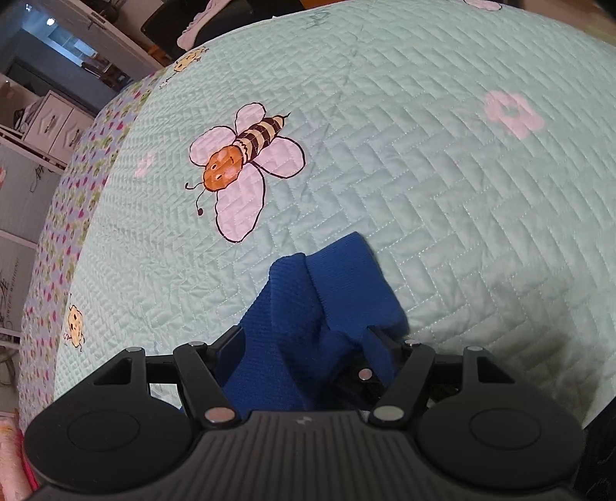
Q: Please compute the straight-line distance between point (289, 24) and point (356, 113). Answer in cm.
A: 26.4 cm
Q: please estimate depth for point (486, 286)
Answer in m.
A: Estimated at 0.149 m.
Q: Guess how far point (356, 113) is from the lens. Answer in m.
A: It's roughly 0.229 m from the lens.
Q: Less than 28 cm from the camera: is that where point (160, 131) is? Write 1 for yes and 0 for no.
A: 0
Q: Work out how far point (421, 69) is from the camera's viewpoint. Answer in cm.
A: Roughly 20.8 cm.
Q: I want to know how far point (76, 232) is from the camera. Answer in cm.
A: Looks like 52.8 cm.
